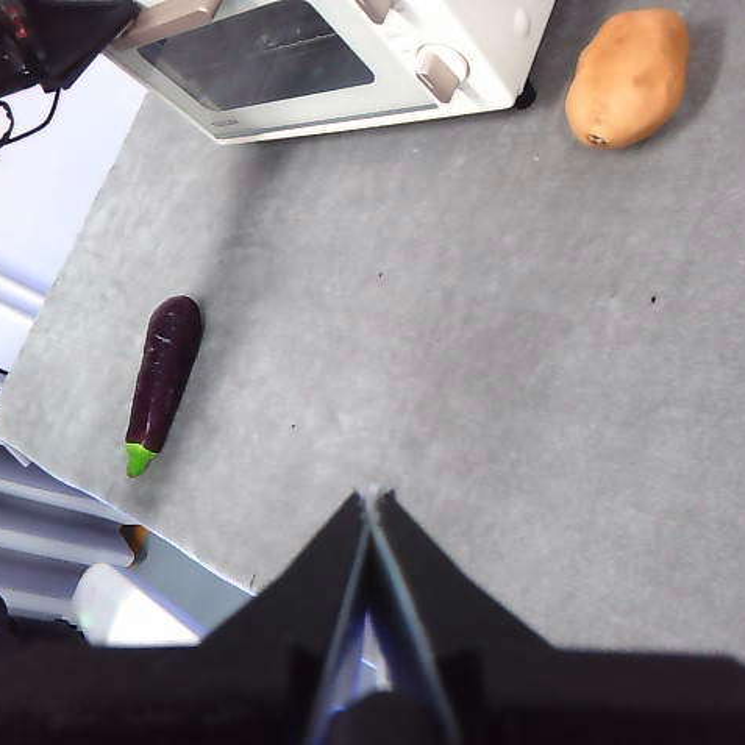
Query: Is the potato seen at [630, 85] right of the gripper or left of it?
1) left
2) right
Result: 2
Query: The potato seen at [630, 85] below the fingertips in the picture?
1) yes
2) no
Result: 2
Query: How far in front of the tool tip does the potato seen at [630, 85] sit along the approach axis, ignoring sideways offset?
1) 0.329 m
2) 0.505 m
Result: 1
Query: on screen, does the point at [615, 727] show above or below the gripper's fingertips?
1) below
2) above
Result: 1
